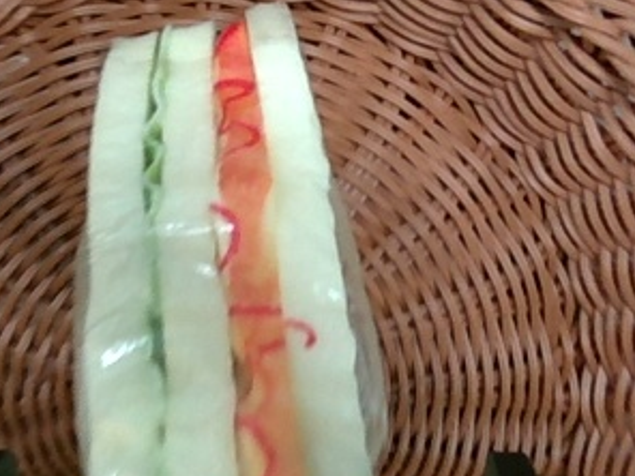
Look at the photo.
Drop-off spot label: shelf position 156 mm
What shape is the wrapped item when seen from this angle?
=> Long and narrow
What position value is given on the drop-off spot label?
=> 156 mm
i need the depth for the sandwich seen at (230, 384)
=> 14.5 centimeters
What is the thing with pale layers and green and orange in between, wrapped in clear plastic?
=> It looks like a sandwich, possibly a toy one.
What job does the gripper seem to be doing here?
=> It seems to be picking up or placing a wrapped item in a basket, though a single photo can't say which.
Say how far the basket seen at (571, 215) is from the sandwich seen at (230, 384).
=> 12.3 centimeters
